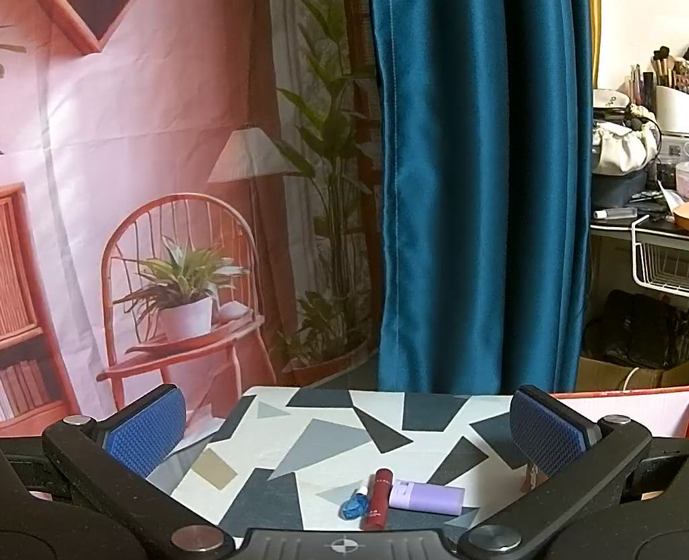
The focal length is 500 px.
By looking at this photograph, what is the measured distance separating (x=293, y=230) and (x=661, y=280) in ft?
2.850

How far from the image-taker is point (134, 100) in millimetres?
915

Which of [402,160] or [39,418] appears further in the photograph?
[39,418]

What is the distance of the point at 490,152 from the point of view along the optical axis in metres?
0.638

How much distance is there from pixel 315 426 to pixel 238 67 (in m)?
0.815

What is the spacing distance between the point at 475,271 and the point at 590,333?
0.609m

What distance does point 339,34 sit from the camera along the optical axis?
1.276 meters

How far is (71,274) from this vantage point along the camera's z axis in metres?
0.883

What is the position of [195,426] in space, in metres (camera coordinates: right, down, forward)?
(-0.359, 0.354, 1.147)

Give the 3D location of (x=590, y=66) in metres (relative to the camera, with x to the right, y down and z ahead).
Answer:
(0.442, -0.381, 0.769)

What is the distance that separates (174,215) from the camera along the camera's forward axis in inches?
40.60

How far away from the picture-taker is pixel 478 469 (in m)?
0.600

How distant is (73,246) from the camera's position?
87.8 centimetres

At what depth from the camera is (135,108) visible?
92.1cm

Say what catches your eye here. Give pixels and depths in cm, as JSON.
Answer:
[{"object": "dark red tube", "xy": [376, 498], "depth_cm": 54.0}, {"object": "patterned table", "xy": [329, 443], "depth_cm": 68.1}, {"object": "pink printed backdrop", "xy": [100, 119], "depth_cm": 87.1}, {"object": "lilac tube", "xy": [427, 496], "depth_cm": 53.3}]

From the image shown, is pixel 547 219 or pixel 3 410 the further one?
pixel 3 410

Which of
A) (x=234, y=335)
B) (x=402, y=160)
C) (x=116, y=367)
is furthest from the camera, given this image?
(x=234, y=335)

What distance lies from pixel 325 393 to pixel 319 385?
0.595 meters
